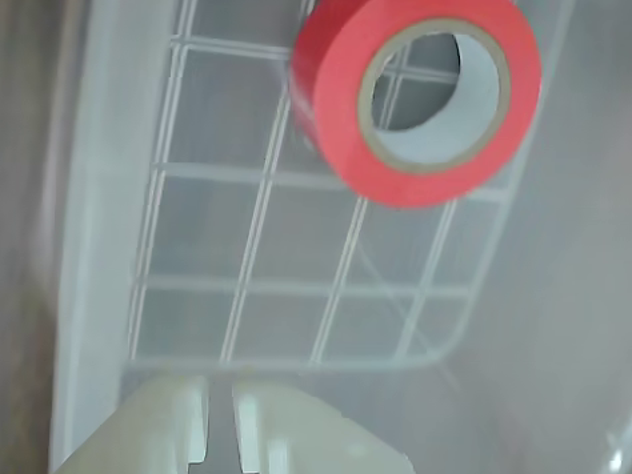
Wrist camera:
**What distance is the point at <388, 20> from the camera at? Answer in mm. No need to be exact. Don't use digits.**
one hundred fifty-seven millimetres

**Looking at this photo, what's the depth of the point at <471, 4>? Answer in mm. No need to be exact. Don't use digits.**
one hundred sixty millimetres

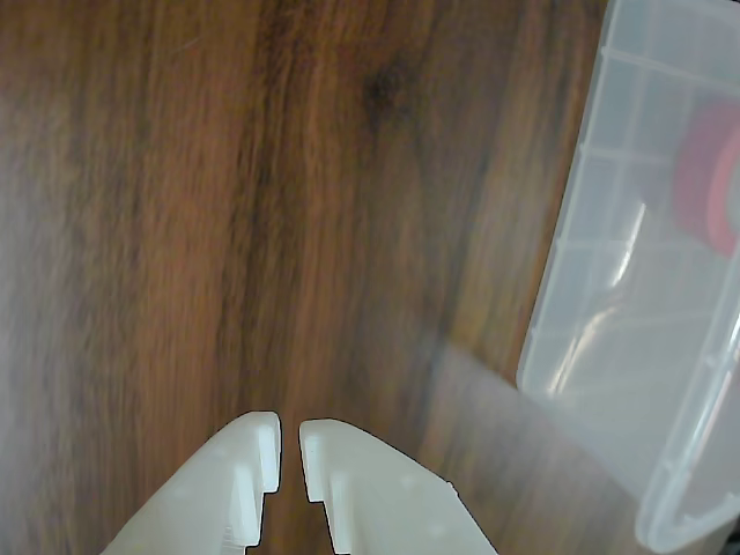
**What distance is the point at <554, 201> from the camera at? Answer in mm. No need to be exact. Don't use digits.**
one hundred ninety-six millimetres

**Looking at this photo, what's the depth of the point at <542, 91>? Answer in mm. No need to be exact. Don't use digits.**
one hundred eighty-one millimetres

